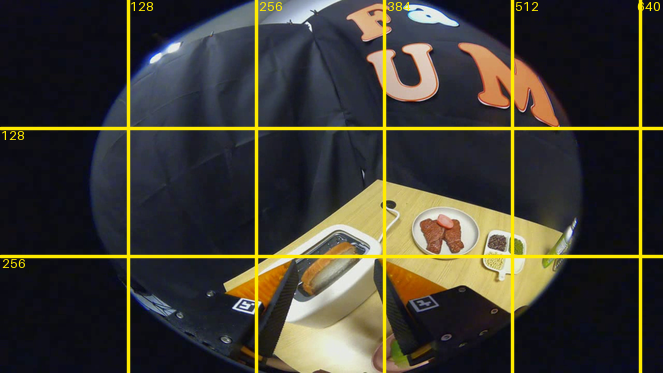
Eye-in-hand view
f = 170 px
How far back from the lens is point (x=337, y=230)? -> Around 301 mm.
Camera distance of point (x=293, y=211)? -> Around 916 mm.
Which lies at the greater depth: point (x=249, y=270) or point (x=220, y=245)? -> Point (x=220, y=245).
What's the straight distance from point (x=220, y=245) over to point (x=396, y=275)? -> Around 821 mm.
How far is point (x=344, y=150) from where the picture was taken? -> Around 981 mm.
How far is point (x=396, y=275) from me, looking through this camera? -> Around 105 mm.
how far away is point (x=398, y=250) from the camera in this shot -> Around 404 mm.
